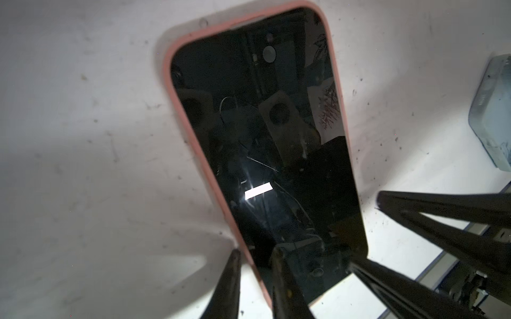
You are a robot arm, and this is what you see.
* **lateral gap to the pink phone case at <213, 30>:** 1.5cm left
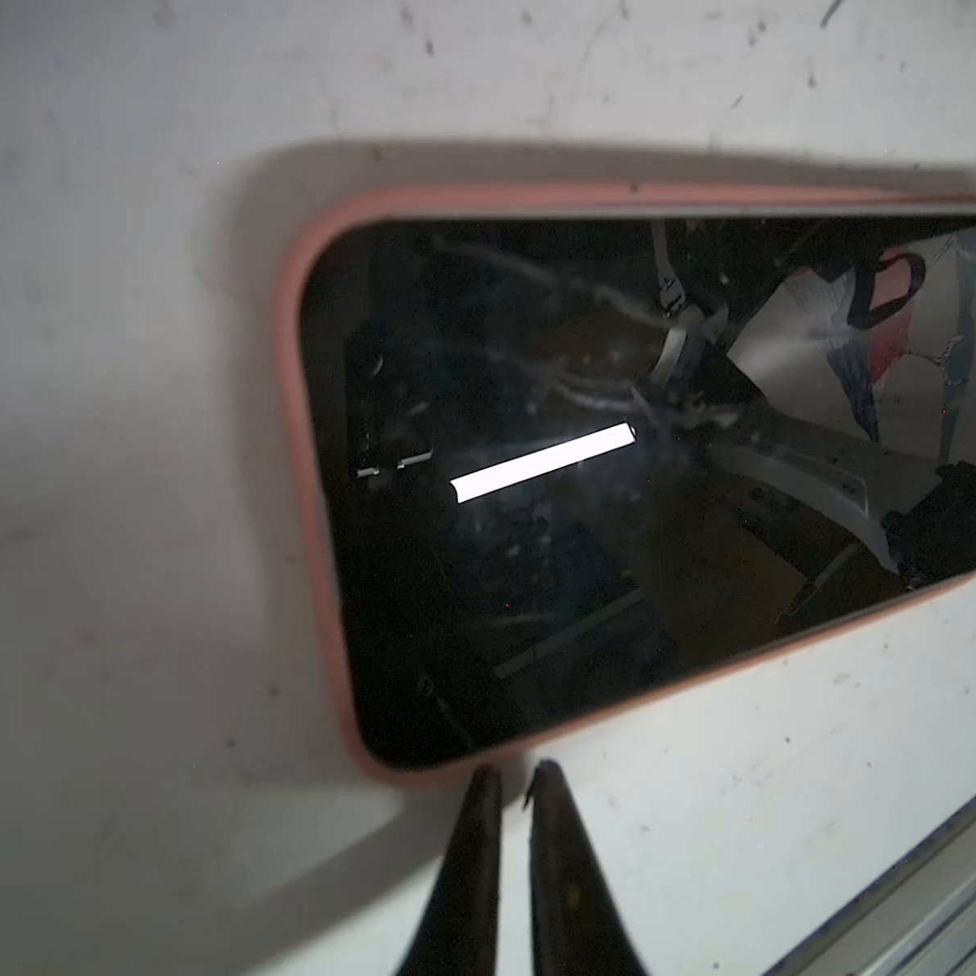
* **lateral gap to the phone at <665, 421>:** 2.3cm right
